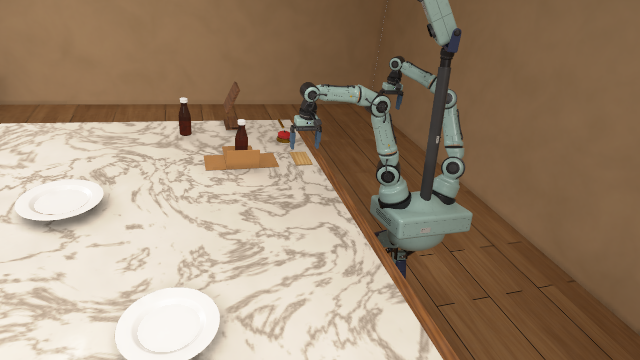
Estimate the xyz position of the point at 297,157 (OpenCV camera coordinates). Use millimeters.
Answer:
(-106, -106, 1913)

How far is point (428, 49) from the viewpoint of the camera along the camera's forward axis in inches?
167.37

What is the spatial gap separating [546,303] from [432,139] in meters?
1.563

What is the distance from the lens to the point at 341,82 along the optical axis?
537.8cm

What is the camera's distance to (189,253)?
4.154 feet

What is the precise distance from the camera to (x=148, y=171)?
65.83 inches

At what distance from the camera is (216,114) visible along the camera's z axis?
4.728 meters

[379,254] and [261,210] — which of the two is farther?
[261,210]

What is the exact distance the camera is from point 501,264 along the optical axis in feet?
9.351

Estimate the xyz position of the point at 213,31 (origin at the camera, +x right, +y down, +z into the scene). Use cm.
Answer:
(-120.8, -168.4, 459.3)

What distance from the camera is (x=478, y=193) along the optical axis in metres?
3.653

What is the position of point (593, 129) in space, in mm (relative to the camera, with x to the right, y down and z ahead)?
(1751, -323, 2592)

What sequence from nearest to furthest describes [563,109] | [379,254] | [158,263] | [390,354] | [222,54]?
[390,354] < [158,263] < [379,254] < [563,109] < [222,54]

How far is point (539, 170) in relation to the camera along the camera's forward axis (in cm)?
300.8

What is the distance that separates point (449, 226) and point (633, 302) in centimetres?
152.3

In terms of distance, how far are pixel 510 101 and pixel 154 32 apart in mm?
3666

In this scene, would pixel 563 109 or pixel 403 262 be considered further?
pixel 563 109

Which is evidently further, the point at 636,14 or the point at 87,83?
the point at 87,83

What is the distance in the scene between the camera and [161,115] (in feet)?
14.856

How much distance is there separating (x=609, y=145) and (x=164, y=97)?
14.296ft

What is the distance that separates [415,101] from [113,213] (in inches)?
147.75

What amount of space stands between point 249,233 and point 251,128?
92.3cm

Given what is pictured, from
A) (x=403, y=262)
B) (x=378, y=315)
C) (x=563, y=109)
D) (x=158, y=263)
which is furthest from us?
(x=563, y=109)
